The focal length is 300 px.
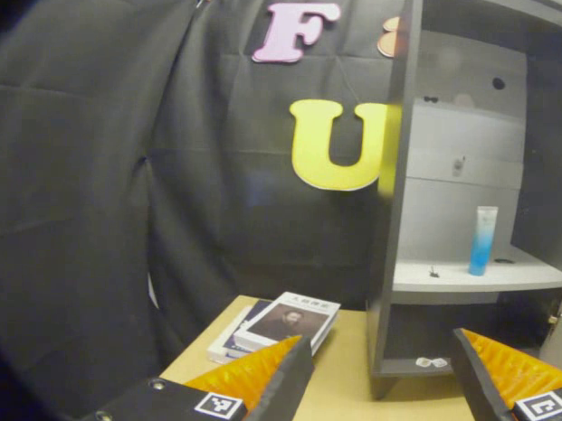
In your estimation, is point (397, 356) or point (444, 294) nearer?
point (397, 356)

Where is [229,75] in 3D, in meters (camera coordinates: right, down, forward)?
(-0.222, -0.529, 0.926)

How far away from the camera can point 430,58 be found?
571 mm

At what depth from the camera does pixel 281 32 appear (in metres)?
0.902

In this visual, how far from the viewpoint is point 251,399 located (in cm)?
9.1

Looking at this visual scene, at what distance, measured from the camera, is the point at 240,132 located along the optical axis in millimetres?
924

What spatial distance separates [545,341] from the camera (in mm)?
328

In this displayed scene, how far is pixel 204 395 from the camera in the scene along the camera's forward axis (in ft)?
0.278

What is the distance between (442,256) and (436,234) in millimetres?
146

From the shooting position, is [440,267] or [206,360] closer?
[440,267]

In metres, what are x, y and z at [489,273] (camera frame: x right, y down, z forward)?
(0.358, 0.135, 0.402)

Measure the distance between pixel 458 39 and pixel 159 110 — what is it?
1.007 meters

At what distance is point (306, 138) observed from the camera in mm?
872

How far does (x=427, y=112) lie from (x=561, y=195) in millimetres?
394

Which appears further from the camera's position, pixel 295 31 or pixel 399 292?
pixel 295 31

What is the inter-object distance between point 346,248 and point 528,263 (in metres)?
0.538

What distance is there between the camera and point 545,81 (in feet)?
1.309

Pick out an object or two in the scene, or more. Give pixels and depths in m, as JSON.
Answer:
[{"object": "slim tube", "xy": [481, 239], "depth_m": 0.397}]
